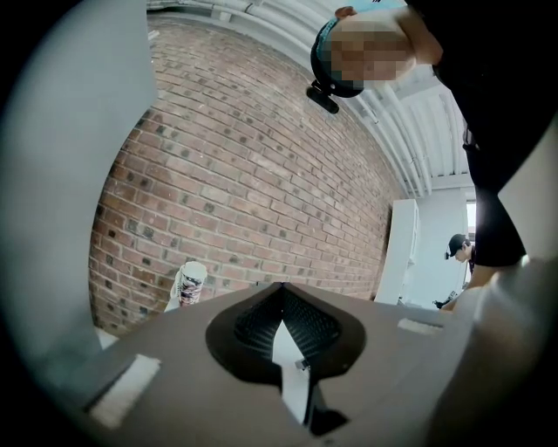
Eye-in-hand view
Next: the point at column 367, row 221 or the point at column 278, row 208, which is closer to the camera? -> point at column 278, row 208
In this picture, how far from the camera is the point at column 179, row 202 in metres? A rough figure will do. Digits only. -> 0.43
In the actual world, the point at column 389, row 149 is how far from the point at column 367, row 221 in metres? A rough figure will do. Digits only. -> 1.10
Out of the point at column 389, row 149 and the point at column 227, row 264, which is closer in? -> point at column 227, row 264
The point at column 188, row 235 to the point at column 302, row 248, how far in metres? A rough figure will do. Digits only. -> 0.54
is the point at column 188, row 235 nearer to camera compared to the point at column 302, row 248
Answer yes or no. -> Yes.
